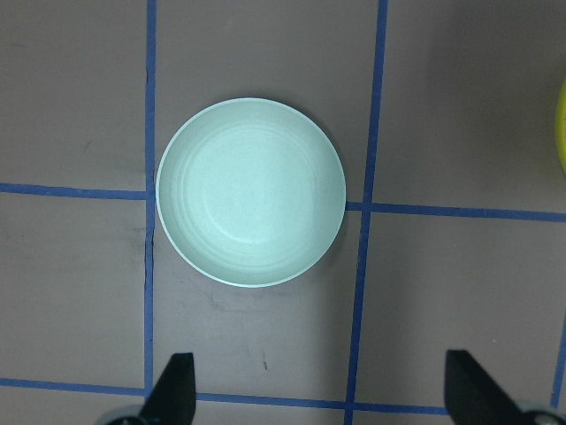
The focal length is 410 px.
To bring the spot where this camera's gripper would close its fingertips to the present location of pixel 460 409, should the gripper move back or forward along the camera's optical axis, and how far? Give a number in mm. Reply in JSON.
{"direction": "back", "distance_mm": 26}

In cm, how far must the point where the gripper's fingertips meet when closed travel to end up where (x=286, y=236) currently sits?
29.9

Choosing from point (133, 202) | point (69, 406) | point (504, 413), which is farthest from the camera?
point (69, 406)

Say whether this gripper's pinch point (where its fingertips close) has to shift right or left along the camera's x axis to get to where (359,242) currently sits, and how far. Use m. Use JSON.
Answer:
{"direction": "right", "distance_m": 0.070}

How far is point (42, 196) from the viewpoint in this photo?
0.46 m

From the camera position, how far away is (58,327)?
48.4 cm

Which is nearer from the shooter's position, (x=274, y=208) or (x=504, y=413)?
(x=504, y=413)

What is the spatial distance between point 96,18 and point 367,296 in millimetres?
423

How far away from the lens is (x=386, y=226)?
457 mm

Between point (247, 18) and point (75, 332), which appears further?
point (75, 332)

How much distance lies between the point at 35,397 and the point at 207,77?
438 mm

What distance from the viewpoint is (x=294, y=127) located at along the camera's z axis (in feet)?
1.42

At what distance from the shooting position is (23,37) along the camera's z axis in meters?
0.44

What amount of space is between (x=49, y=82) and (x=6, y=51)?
0.181 feet

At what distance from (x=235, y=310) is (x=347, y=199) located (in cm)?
18.1

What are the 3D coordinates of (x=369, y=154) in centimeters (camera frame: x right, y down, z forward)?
(9.0, -6.2, 44.6)

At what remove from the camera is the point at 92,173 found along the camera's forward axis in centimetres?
45.6

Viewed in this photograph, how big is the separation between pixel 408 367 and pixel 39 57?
21.22 inches

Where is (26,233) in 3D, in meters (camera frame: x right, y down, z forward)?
(-0.299, 0.025, 0.467)

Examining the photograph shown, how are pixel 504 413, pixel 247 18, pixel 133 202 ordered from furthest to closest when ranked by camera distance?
pixel 133 202 → pixel 247 18 → pixel 504 413

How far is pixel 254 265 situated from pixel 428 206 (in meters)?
0.20

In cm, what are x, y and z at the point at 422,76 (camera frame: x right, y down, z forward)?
(14.4, -14.3, 43.4)

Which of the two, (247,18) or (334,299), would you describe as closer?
(247,18)

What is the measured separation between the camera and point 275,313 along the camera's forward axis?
1.561 feet

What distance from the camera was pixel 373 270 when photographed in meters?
0.47

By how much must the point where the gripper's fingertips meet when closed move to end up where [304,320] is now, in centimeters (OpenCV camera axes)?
(0.9, 6.8, 31.6)

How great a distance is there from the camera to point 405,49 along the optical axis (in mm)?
430
